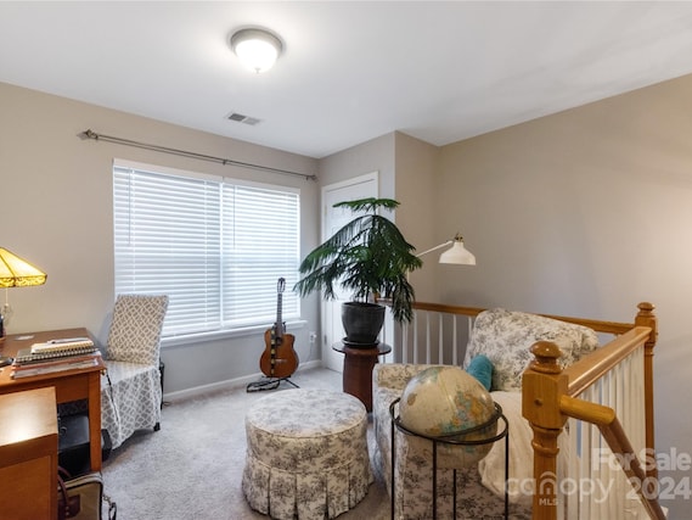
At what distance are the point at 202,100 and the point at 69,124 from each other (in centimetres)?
103

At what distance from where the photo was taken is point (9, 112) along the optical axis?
227 centimetres

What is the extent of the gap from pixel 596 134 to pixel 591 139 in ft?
0.14

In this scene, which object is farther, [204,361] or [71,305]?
[204,361]

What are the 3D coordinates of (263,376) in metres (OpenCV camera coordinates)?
(-0.88, 1.24, 3.53)

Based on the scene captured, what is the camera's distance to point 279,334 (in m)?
3.25

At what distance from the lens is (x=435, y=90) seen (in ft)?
8.19

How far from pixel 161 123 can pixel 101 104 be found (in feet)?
1.48

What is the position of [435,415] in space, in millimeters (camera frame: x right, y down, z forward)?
(243, 425, 934)

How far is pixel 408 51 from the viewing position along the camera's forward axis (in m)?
2.03

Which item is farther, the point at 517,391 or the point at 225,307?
the point at 225,307

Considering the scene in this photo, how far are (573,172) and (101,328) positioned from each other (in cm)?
399

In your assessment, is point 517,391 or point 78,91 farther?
point 78,91

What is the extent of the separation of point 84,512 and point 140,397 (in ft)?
3.68

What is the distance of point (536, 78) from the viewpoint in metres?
2.35

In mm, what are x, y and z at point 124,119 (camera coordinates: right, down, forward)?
(-1863, -1172, 2743)

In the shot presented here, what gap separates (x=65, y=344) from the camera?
176 cm

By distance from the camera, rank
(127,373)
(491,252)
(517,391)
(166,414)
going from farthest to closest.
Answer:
(491,252)
(166,414)
(127,373)
(517,391)

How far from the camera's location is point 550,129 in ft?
9.47

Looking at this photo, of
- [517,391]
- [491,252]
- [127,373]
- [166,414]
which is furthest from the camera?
[491,252]

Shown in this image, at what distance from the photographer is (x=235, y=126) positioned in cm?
307

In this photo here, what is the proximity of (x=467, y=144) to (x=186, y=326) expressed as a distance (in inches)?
128

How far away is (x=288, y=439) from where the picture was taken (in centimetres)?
162
